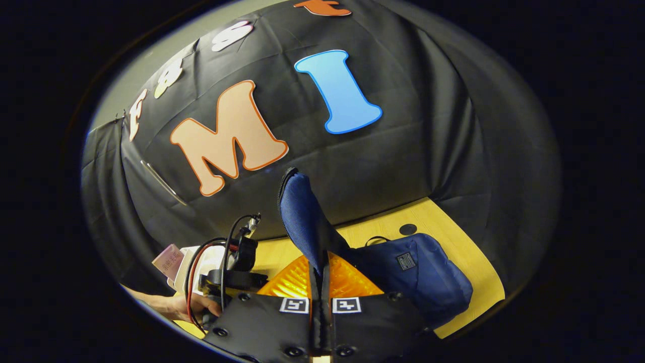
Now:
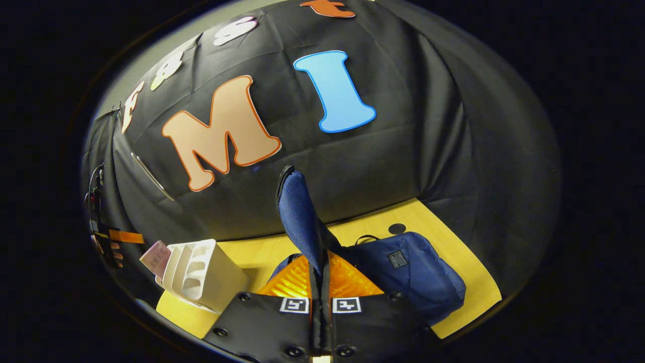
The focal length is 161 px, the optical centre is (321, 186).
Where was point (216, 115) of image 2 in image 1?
[222, 121]
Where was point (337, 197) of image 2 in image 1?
[348, 198]
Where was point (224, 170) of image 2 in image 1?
[234, 175]
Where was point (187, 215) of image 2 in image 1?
[200, 218]
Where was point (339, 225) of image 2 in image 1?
[349, 226]
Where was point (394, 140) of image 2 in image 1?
[402, 138]
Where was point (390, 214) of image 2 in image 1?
[401, 214]
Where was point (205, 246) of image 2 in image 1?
[216, 248]
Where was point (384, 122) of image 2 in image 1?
[391, 120]
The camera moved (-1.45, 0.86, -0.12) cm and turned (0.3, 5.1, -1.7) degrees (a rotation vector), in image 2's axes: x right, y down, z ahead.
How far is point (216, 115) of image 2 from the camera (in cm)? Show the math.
Match in image 1: (222, 121)
Lens distortion: too large to triangulate
Depth: about 33.9 cm
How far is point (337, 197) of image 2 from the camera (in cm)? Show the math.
Match in image 1: (348, 198)
Lens distortion: small
With the camera's turn undone = (348, 198) rotated by (-0.3, -5.1, 1.7) degrees = (333, 199)
Shift in x = 333 - 337 = -4 px, too small to triangulate
Depth: about 51.8 cm
